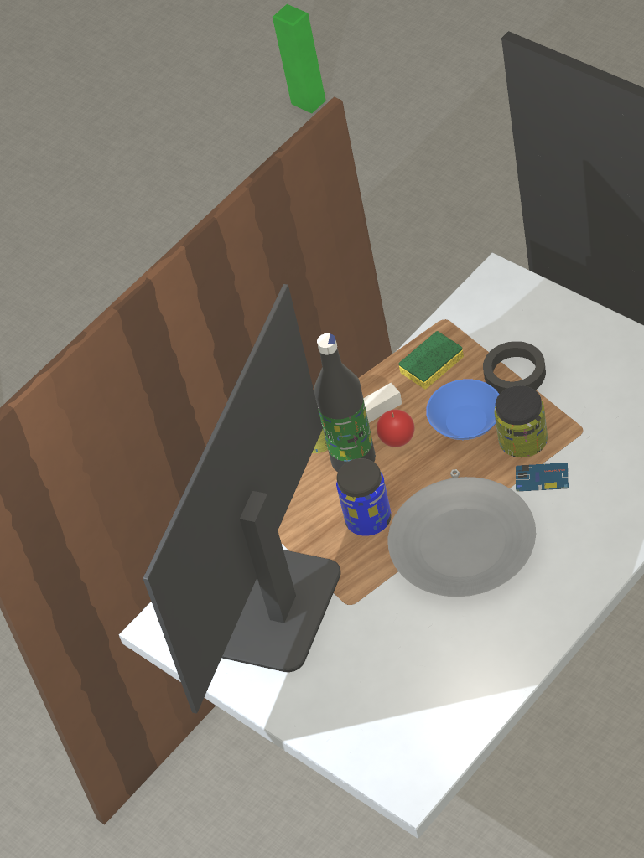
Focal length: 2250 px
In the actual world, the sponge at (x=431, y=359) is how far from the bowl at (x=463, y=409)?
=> 0.4 ft
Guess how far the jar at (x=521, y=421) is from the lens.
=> 12.0 ft
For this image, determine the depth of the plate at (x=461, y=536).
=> 12.0 ft
